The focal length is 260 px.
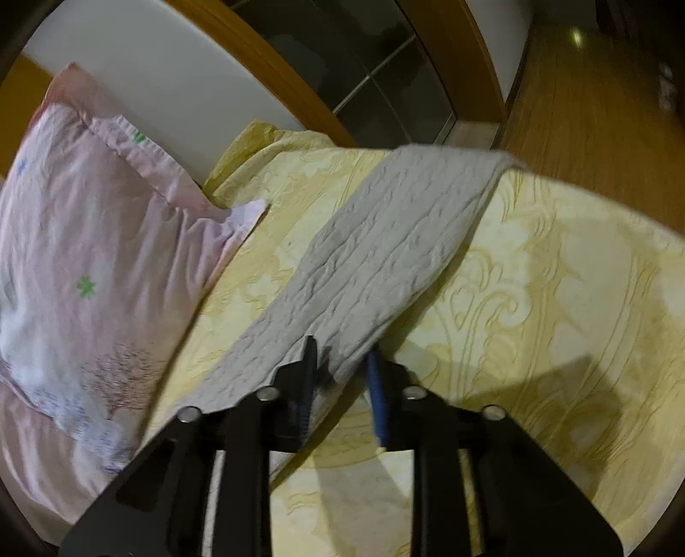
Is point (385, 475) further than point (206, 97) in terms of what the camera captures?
No

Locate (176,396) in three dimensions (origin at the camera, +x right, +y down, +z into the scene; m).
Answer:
(-0.175, 0.123, 0.218)

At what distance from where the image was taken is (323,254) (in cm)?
15.5

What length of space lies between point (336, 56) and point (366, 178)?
82.3cm

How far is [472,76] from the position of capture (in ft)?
2.583

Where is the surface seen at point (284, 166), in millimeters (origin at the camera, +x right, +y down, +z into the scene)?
(-66, -130, 276)

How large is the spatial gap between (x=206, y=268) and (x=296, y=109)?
0.313 meters

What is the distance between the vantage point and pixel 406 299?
114 mm

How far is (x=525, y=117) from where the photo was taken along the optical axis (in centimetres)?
81.1

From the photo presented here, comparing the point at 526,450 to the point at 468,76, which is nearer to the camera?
the point at 526,450

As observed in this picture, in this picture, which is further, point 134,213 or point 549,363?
point 134,213

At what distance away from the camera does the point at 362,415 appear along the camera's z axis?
11.1cm

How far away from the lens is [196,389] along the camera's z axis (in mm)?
183

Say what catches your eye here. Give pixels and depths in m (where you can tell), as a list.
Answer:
- wooden headboard [274,56]
- yellow patterned bedspread [557,279]: 0.083 m

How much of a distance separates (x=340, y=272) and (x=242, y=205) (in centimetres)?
19.5

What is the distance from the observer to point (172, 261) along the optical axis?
22.6 cm

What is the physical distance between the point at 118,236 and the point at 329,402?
239 millimetres

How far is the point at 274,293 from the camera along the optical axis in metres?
0.185
